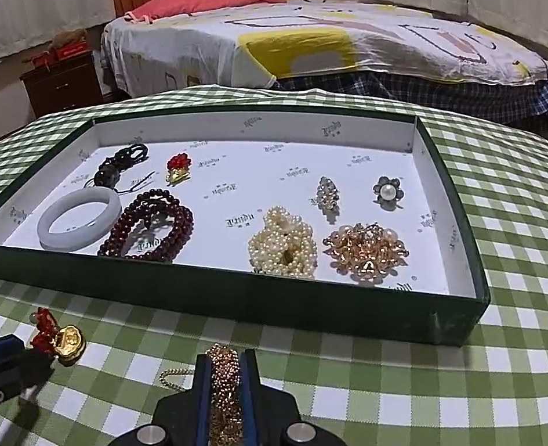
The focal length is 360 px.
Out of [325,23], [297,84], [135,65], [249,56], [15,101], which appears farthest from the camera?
[15,101]

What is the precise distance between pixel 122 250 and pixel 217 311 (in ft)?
0.28

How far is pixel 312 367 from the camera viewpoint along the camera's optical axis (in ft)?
0.48

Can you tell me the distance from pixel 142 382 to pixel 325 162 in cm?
21.7

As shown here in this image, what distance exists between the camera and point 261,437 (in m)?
0.07

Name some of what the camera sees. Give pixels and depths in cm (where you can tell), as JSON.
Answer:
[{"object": "tray", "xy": [461, 312], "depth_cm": 13.3}, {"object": "checked cloth", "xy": [524, 402]}, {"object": "gold chain", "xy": [225, 402]}]

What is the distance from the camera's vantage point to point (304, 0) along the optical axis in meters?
2.22

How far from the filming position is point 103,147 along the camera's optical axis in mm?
353

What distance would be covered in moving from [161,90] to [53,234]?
0.88 m

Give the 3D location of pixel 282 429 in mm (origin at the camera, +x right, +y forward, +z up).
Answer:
(3, 75, -49)

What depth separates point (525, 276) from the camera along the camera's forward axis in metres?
0.19

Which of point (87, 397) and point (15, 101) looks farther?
point (15, 101)

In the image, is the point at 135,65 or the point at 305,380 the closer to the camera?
the point at 305,380

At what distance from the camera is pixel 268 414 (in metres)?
0.08

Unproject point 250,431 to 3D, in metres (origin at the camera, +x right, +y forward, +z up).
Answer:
(-0.004, 0.074, -0.049)

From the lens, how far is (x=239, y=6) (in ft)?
6.18

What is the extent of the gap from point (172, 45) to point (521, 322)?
2.869ft

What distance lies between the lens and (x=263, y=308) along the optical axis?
157 mm
